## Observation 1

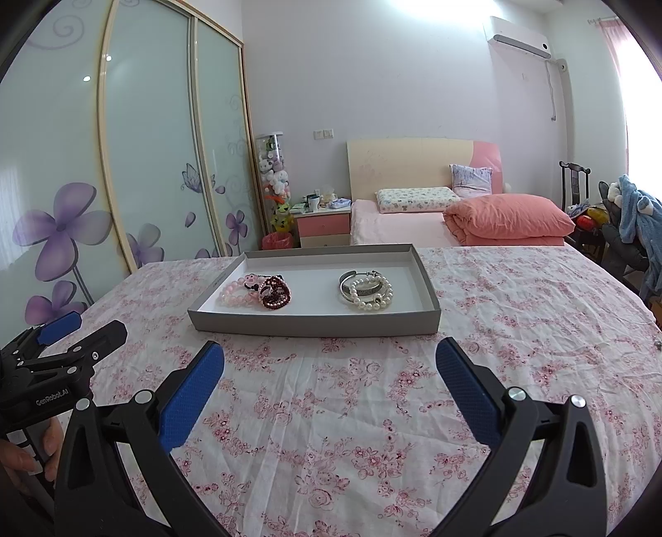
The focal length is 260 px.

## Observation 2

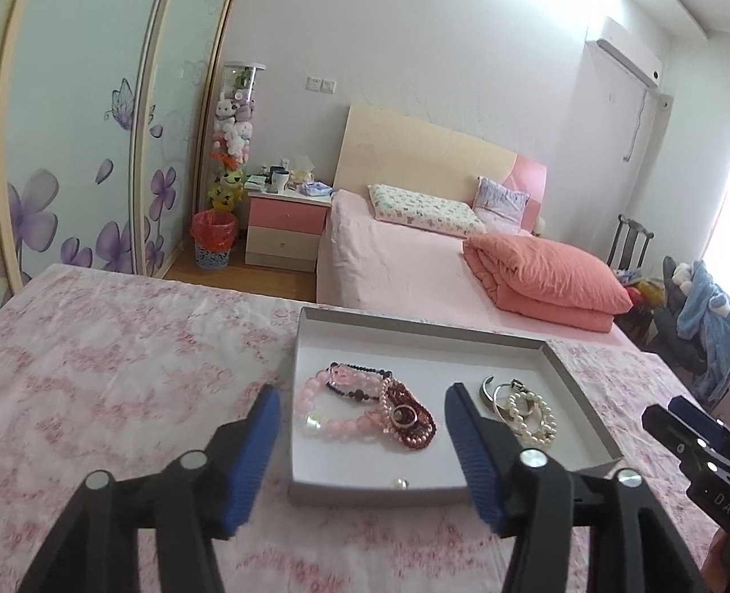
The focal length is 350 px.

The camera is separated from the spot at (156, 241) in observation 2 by 1.52 m.
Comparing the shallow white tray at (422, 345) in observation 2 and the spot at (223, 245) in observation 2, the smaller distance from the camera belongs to the shallow white tray at (422, 345) in observation 2.
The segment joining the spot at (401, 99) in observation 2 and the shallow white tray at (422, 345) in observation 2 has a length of 2.02 m.
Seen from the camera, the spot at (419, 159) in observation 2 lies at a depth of 2.08 m.
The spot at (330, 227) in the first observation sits 2.08 m from the camera.
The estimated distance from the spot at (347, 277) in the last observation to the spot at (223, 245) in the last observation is 0.94 m.
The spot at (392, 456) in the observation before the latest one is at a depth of 0.15 m.
